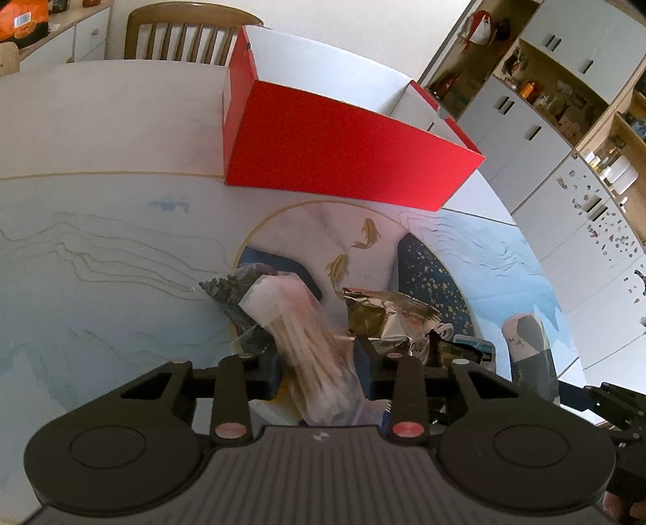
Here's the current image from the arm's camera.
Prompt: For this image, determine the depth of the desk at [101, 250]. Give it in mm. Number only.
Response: 184

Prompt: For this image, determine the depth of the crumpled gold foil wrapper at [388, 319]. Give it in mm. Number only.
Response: 190

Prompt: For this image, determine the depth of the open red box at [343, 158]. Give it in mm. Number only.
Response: 271

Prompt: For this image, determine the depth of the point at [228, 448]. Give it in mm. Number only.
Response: 52

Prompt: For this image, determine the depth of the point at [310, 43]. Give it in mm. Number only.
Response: 333

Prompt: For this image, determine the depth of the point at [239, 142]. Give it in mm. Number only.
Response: 230

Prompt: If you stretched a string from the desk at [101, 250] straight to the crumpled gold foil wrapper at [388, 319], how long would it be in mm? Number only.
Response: 213

